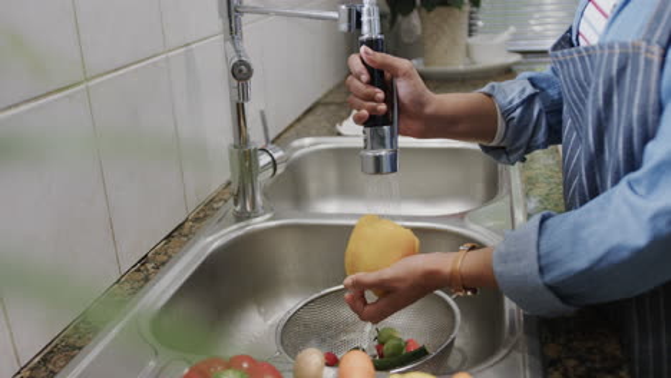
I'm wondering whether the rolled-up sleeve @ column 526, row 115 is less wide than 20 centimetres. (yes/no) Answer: Yes
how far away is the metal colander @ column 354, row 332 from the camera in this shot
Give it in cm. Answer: ~133.4 centimetres
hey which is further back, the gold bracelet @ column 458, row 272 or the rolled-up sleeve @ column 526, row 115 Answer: The rolled-up sleeve
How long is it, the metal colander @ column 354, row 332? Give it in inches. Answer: ~9.0 inches
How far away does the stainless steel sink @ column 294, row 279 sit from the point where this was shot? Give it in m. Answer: ~1.463 metres
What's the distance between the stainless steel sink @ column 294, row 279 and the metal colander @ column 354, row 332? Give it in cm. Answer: ~16.5 centimetres
